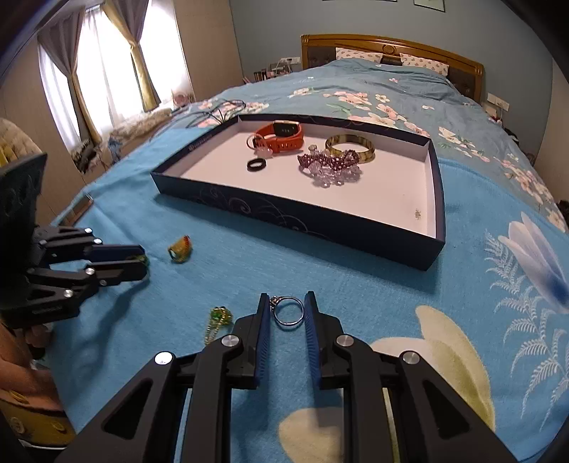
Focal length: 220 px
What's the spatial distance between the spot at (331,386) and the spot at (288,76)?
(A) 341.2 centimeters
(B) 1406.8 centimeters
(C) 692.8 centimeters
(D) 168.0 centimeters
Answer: (D) 168.0 centimeters
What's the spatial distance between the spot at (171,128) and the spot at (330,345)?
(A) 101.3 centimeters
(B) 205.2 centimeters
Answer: (A) 101.3 centimeters
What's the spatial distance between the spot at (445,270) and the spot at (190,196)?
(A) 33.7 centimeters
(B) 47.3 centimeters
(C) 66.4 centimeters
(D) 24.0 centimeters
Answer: (D) 24.0 centimeters
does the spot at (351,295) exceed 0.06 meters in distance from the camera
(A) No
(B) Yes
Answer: (B) Yes
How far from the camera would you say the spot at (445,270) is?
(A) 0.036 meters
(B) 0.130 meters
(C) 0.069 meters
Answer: (B) 0.130 meters
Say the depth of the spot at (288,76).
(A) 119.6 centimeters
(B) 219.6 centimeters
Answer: (A) 119.6 centimeters
